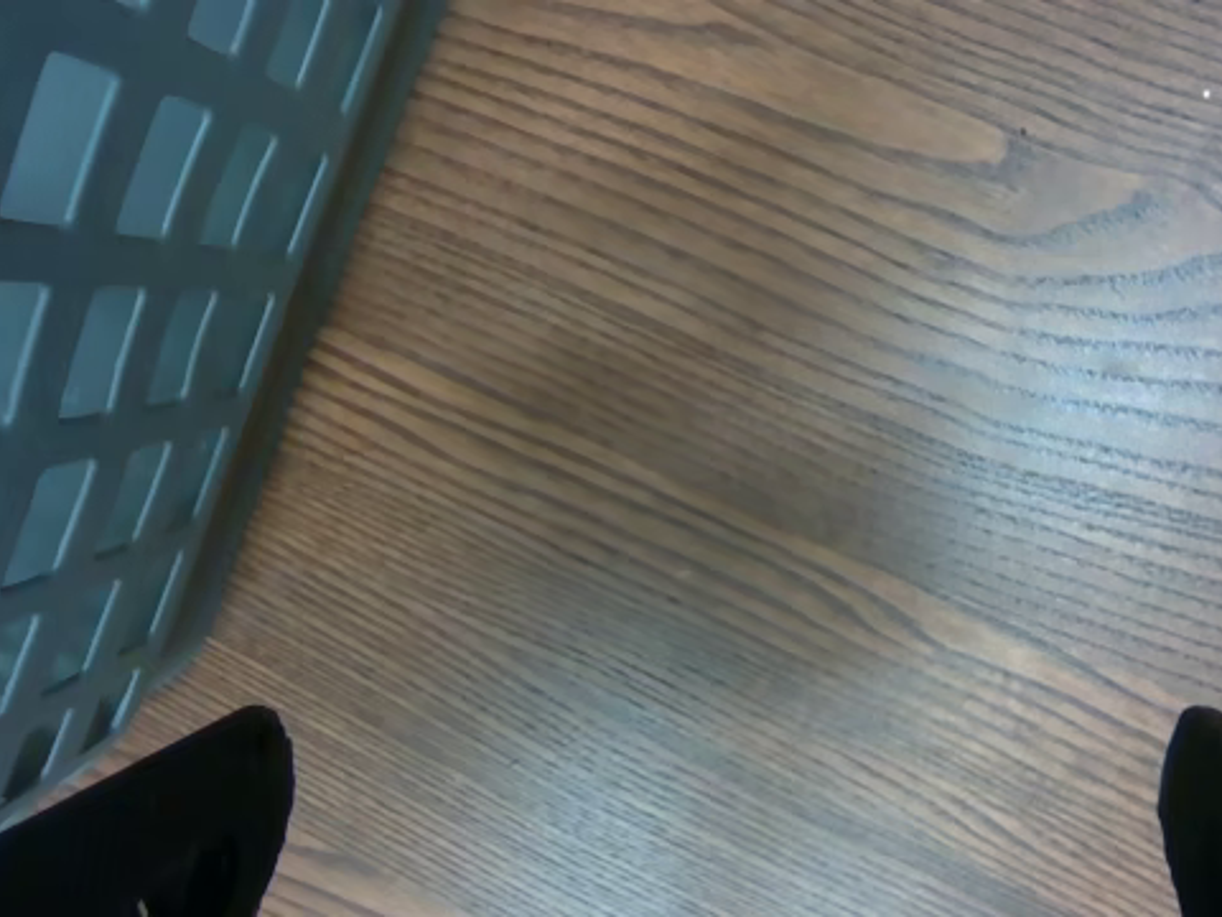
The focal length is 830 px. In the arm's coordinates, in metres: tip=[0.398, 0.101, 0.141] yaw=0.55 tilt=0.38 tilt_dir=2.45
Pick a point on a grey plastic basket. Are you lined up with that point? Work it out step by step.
Grey plastic basket: at (141, 149)
Going straight down, the gripper lands at: (777, 527)
Offset right in the image ≈ -0.108 m
Offset up in the image ≈ 0.082 m
Image right, in the arm's axes = (cos(yaw), sin(yaw)) = (cos(0.55), sin(0.55)) = (0.853, 0.523)
Image up, in the arm's axes = (-sin(yaw), cos(yaw)) = (-0.523, 0.853)
Move = offset right × image right + offset up × image up = -0.108 × (0.853, 0.523) + 0.082 × (-0.523, 0.853) = (-0.135, 0.013) m
Target = tip + move = (0.398, 0.101) + (-0.135, 0.013) = (0.263, 0.114) m
Length of the move = √((-0.135)² + 0.013²) = 0.136 m
Lined up (within 0.02 m)? 0.136 ≥ 0.02, so no
